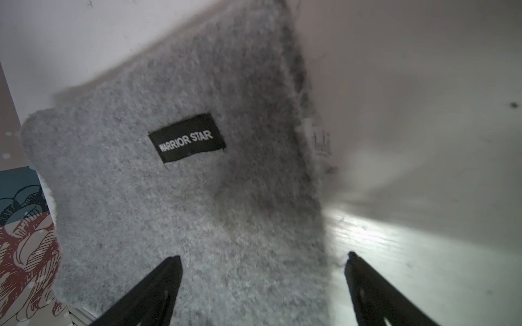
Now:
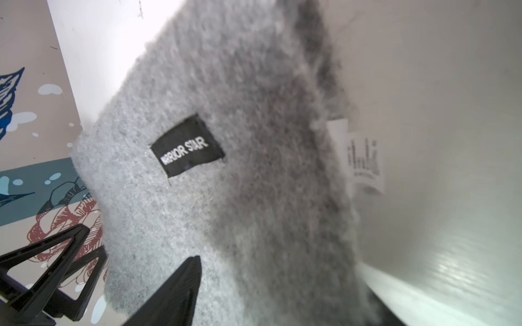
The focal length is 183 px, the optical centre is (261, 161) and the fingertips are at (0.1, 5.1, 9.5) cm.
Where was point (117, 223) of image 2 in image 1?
[81, 211]
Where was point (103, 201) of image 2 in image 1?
[63, 189]
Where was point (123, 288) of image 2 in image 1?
[82, 280]
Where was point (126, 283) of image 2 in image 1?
[86, 275]
